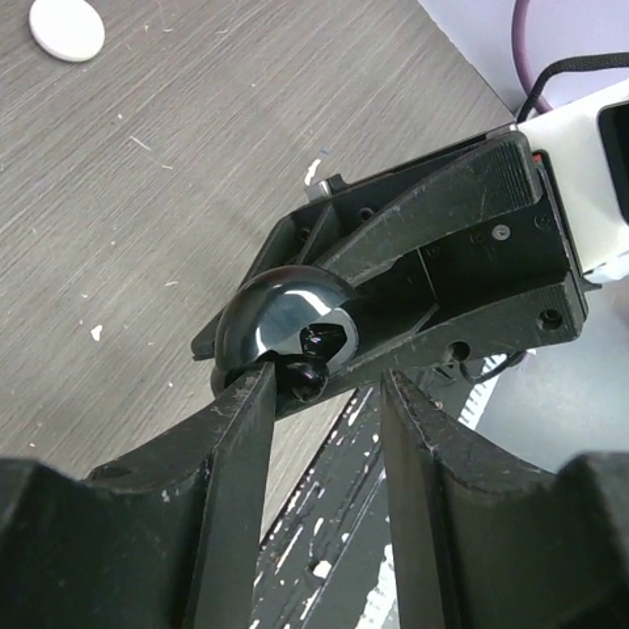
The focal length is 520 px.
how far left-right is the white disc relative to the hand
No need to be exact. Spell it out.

Left by nineteen centimetres

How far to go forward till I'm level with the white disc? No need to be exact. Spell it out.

Thirty-two centimetres

